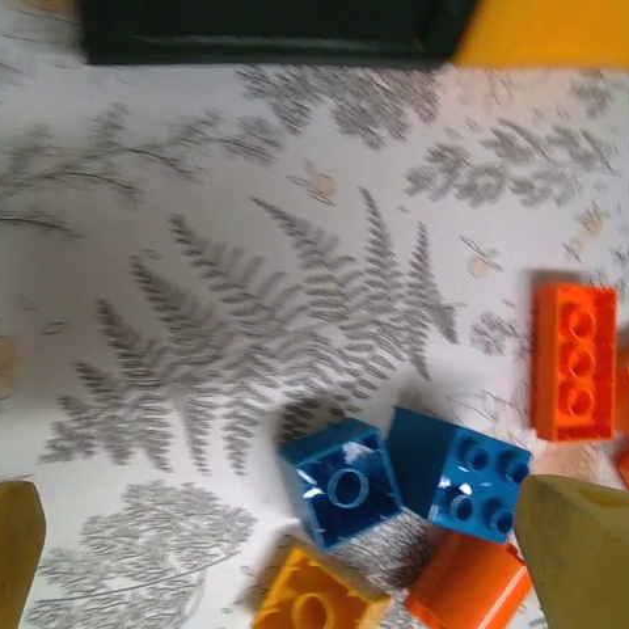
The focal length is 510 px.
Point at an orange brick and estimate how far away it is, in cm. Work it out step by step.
Position in the image: (573, 361)
Opposite edges: (573, 282), (573, 440)
Apparent size = 440 - 282 = 158 px
Actual size: about 6.4 cm
Distance = focal length * actual size / apparent size = 510 * 6.4 / 158 = 20.7 cm
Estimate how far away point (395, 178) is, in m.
0.197
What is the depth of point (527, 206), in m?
0.215
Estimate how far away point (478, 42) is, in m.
0.165
